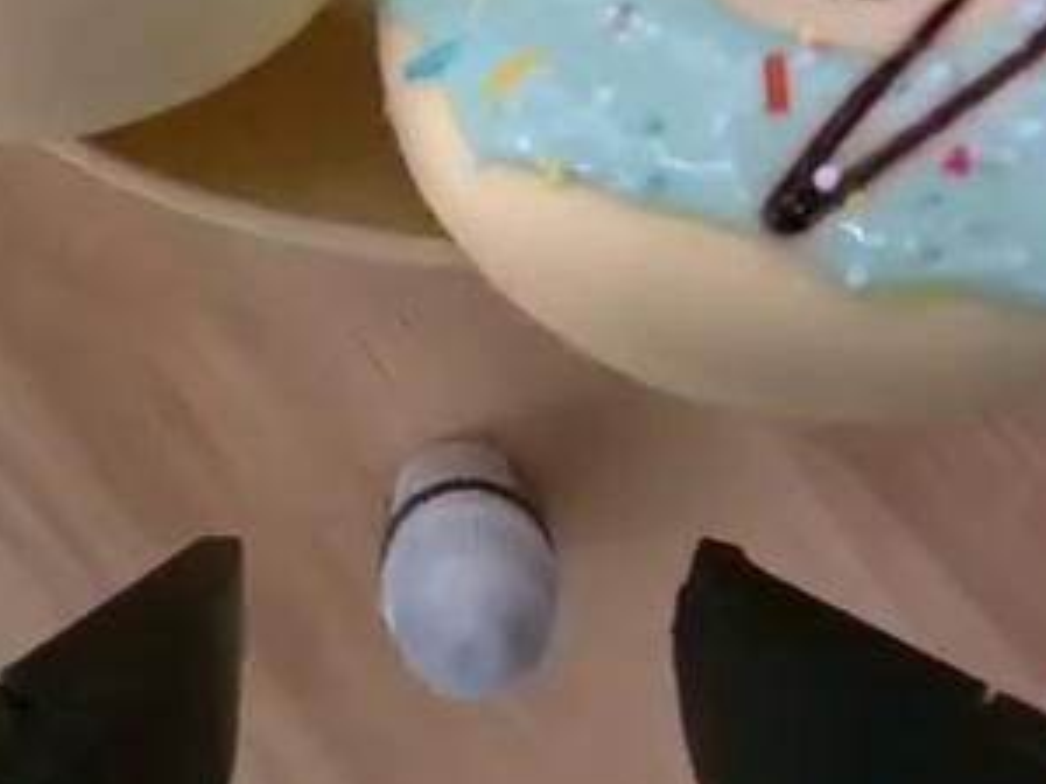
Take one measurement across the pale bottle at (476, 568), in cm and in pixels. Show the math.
True span ≈ 1.8 cm
Edges: (379, 568), (557, 568)
Span in pixels = 557 − 379 = 178 px
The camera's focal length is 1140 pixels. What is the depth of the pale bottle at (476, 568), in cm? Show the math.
Distance from the camera = focal length × true span ÷ span in pixels = 1140 × 1.8 ÷ 178 = 11.5 cm
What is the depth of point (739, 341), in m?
0.080
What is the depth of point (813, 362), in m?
0.079
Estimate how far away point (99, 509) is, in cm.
14.3
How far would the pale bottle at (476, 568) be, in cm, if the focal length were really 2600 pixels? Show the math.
Distance from the camera = focal length × true span ÷ span in pixels = 2600 × 1.8 ÷ 178 = 26.3 cm
